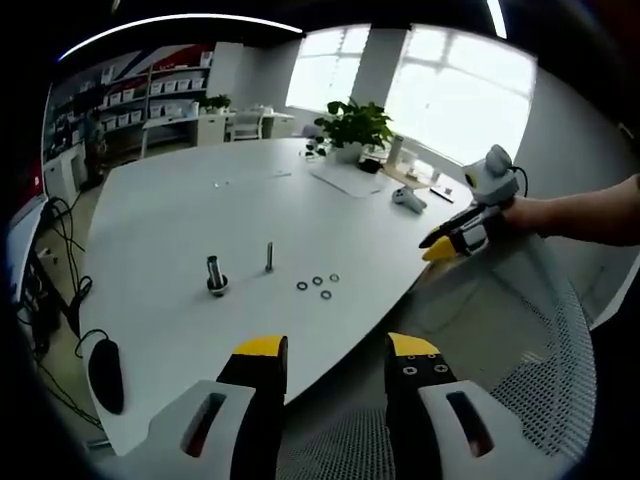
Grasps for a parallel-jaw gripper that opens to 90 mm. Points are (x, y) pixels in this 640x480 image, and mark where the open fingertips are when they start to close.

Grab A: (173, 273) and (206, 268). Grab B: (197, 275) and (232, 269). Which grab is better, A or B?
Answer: B

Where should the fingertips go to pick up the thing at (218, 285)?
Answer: [[197, 277], [231, 269]]

